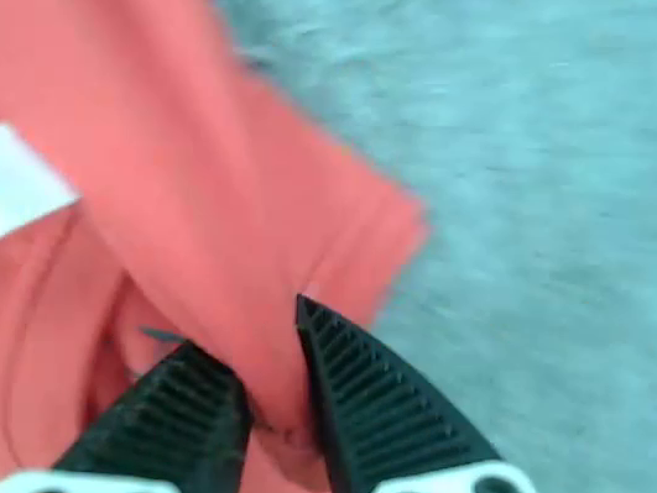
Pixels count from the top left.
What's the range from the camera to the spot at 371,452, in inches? 3.5 in
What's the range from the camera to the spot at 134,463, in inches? 3.3 in
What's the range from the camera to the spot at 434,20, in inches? 6.2 in
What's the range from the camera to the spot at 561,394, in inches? 8.1 in
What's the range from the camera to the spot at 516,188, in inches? 7.0 in
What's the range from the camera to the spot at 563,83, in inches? 6.6 in
